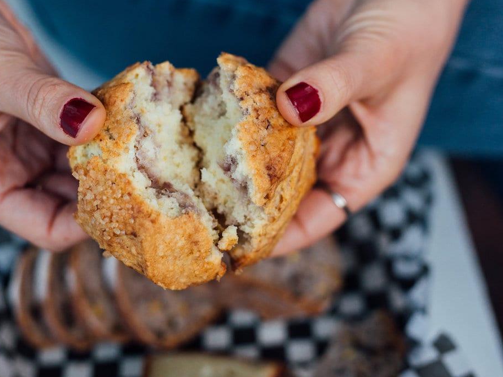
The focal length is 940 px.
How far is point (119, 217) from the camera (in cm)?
31.8
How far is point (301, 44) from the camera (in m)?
0.41
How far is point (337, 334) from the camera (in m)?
0.46
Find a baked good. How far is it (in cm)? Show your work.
Position in the image: (191, 170)
Edges: (76, 219), (312, 129)
Span in pixels = √((312 - 76)² + (219 - 129)²) = 253 px
True span ≈ 8.8 cm
Distance from the camera = focal length · true span / span in pixels = 940 · 8.8 / 253 = 32.7 cm
